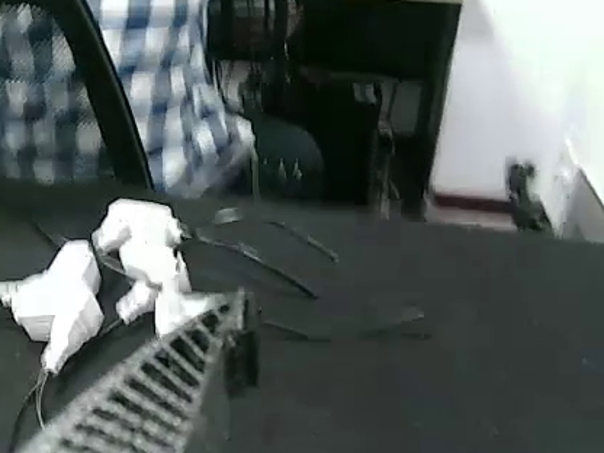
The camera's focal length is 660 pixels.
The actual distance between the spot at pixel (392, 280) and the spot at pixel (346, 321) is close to 2.1 inches.
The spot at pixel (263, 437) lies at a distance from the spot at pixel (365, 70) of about 56.7 inches.
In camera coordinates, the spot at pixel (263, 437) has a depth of 14.7 inches.
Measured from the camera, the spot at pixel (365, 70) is 67.0 inches away.
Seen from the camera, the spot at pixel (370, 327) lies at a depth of 17.3 inches.
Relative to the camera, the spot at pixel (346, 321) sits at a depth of 17.5 inches.
